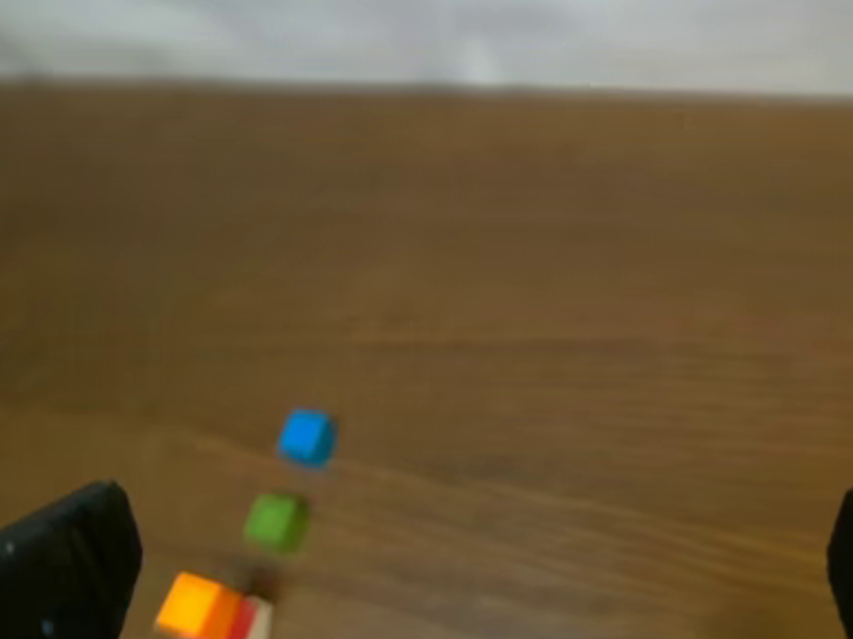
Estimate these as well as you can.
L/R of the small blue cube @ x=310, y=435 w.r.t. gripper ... left
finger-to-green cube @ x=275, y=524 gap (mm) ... 388
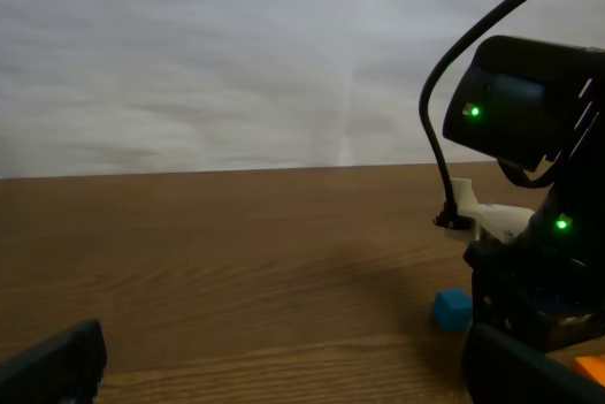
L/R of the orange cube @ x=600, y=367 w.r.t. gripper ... right
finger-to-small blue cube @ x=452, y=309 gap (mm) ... 290
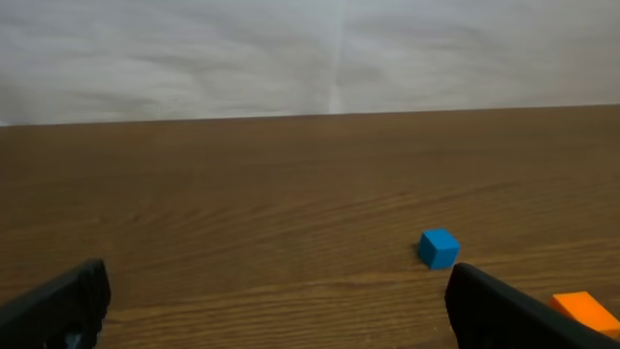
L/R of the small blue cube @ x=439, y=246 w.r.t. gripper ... right
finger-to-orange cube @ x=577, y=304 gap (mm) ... 252
